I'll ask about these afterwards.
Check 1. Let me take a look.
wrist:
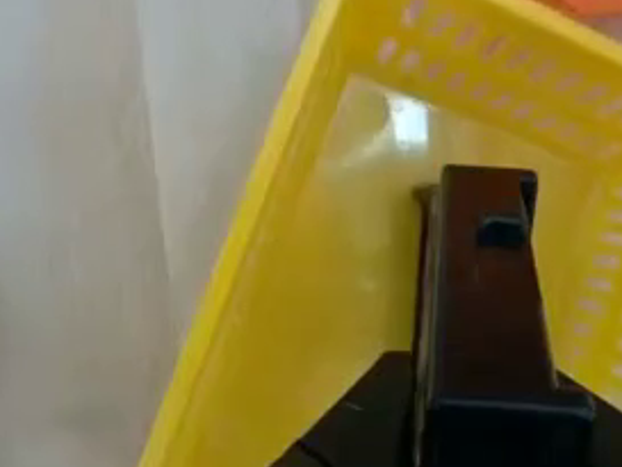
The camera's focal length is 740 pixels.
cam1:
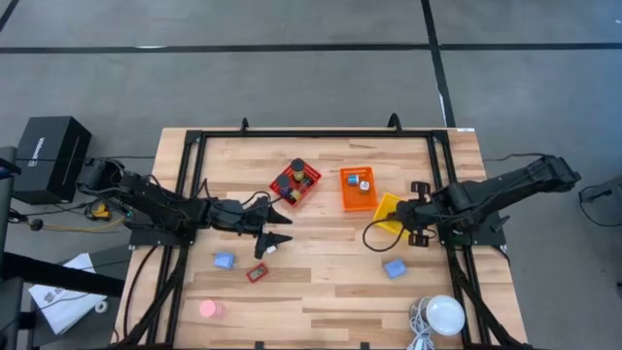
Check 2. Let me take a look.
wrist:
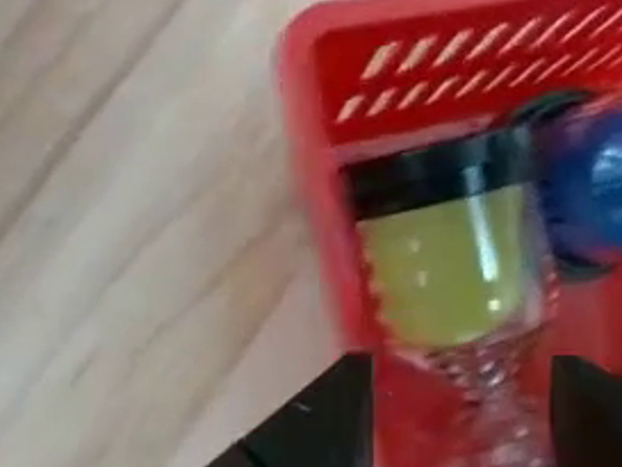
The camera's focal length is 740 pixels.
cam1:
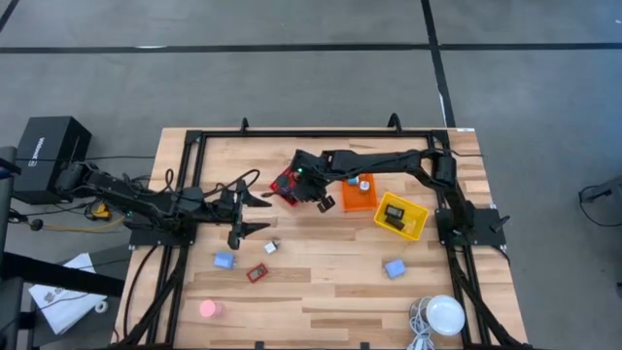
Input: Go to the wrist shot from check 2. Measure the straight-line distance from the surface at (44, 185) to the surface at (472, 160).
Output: 8.7cm
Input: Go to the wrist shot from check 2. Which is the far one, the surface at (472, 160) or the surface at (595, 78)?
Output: The surface at (595, 78)
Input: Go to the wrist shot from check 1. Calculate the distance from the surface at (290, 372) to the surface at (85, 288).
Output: 6.1cm
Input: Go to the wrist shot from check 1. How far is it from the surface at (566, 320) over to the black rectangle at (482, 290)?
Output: 13.0cm
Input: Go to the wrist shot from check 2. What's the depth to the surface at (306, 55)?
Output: 11.1cm
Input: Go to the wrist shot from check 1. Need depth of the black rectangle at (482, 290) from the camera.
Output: 9.5cm
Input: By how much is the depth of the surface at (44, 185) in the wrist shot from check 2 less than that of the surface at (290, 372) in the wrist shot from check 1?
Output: 5.5cm
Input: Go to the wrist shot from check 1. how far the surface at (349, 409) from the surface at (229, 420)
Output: 13.3cm
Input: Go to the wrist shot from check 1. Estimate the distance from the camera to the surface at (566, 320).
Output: 21.3cm
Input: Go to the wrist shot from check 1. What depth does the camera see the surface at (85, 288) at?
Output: 20.8cm
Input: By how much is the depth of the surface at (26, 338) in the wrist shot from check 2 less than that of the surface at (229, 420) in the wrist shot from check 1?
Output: 5.5cm
